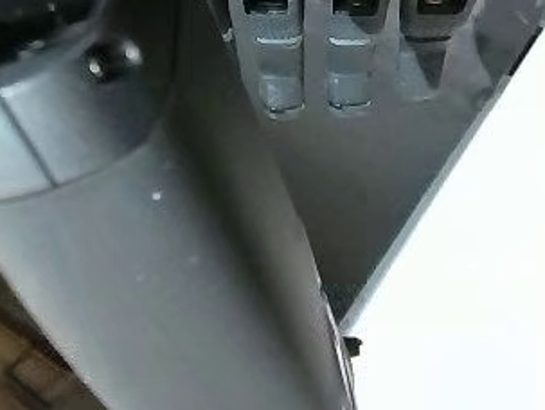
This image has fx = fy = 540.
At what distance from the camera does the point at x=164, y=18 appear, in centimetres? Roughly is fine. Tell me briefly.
About 6 centimetres.
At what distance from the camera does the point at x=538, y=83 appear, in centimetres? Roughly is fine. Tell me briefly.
About 55 centimetres.
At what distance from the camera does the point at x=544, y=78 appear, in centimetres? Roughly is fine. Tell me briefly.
About 55 centimetres.
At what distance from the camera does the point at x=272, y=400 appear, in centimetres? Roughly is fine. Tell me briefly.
About 8 centimetres.
